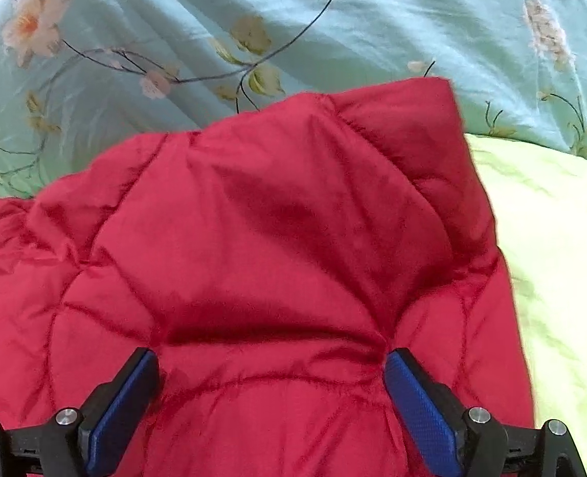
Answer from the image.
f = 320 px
Question: Depth order question: does the spot at <210, 89> come after the spot at <522, 197> going away from the camera?
(A) Yes
(B) No
Answer: (A) Yes

Question: dist the spot at <522, 197> to the spot at <209, 89>?
(A) 0.457m
(B) 0.696m
(C) 1.059m
(D) 0.300m
Answer: (D) 0.300m

Question: please estimate depth for the spot at <65, 119>
(A) 0.276m
(B) 0.142m
(C) 0.073m
Answer: (A) 0.276m

